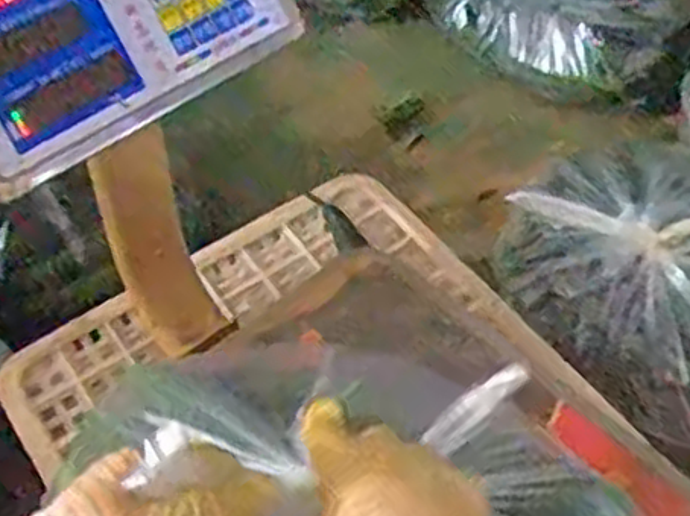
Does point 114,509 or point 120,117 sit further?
point 120,117

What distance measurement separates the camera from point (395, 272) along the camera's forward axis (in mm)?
790

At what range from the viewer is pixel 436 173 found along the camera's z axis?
1.27 metres

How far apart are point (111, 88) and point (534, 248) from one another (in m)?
0.55

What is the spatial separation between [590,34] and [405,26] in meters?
0.27

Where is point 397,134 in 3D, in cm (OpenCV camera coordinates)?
(6.8, -16.2, 127.8)

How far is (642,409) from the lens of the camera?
91.9 cm

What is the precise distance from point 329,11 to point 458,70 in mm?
205

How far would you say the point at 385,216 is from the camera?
0.91 meters

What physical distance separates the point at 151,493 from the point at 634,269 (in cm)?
62.2

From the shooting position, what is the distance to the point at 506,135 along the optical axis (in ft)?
4.14

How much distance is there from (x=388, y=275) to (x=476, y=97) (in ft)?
1.81

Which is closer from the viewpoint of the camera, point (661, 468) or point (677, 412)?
point (661, 468)

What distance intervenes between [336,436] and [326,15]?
0.94 metres

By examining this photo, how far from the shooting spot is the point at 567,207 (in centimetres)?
96.7

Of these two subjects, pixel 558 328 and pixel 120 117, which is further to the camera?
pixel 558 328

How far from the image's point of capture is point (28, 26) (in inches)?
22.57

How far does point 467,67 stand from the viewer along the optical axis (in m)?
1.27

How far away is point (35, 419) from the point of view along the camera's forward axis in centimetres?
79.1

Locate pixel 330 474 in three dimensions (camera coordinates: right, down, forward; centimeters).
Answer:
(-0.7, 10.3, 47.0)

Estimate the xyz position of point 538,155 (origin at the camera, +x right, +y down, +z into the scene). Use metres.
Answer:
(0.249, -0.132, 1.262)

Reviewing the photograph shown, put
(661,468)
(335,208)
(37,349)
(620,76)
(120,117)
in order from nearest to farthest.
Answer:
1. (120,117)
2. (661,468)
3. (37,349)
4. (335,208)
5. (620,76)

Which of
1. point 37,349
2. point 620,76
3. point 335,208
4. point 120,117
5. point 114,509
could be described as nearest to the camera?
point 114,509
